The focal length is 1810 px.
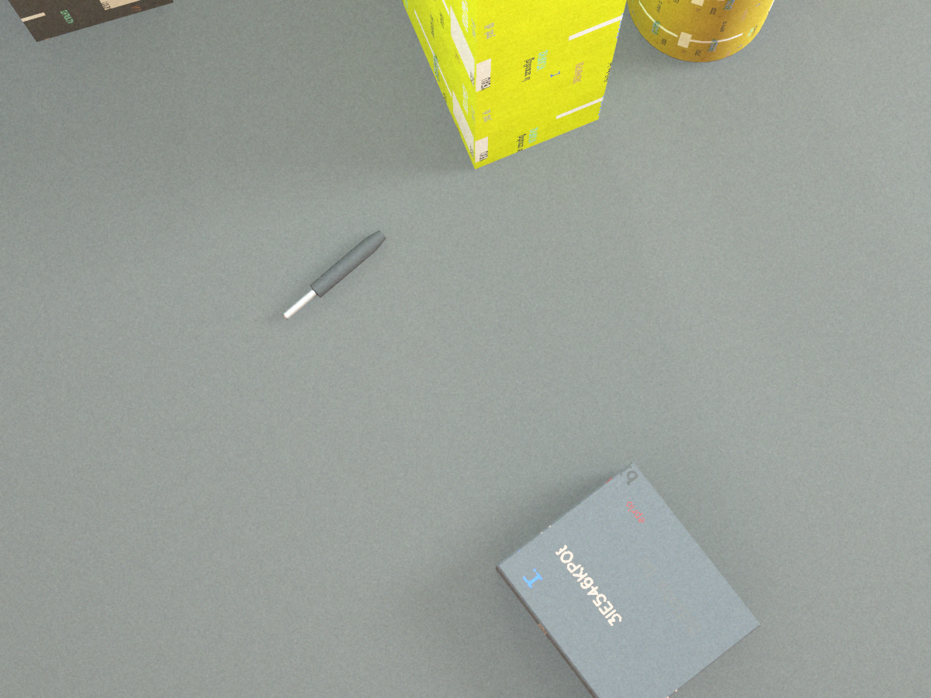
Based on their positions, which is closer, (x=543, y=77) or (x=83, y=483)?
(x=543, y=77)

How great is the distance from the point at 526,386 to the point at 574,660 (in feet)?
0.411

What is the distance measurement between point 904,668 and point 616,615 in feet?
0.433

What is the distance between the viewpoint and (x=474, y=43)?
26.08 inches

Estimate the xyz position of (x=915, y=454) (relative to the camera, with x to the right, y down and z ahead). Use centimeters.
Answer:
(19.9, 4.7, 80.0)

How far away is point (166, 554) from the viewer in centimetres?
79.3

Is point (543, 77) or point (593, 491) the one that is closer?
point (543, 77)

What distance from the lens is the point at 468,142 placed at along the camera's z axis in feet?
2.635

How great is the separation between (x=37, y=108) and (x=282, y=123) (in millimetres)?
113

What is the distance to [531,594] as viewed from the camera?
2.497ft

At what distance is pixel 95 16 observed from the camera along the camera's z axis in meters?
0.826

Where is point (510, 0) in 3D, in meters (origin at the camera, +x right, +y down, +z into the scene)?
(0.016, -0.121, 0.628)

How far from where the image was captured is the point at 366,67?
0.832 meters

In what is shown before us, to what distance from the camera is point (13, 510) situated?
2.613 ft

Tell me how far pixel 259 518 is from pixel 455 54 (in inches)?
8.75

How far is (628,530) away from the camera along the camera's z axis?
766 mm
